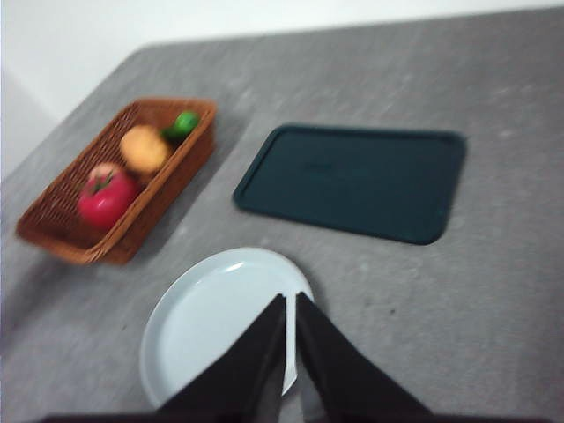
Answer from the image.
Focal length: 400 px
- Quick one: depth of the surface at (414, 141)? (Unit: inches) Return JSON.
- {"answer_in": 19.4}
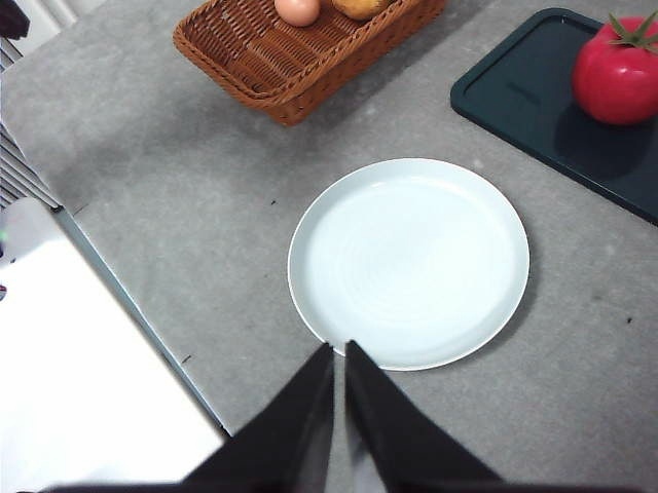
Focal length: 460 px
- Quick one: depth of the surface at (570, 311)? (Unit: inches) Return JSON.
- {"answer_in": 13.1}
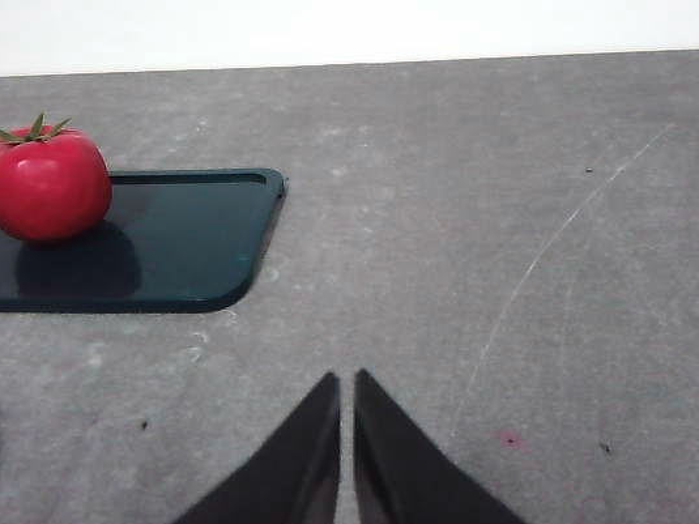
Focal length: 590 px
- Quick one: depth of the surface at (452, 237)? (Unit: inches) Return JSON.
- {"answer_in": 14.8}
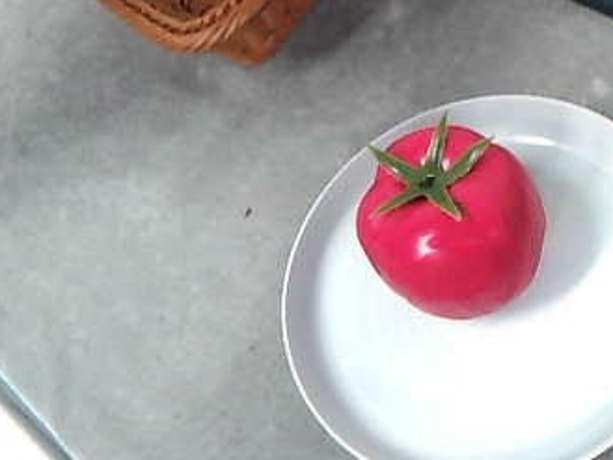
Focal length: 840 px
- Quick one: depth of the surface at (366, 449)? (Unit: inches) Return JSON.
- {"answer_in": 14.0}
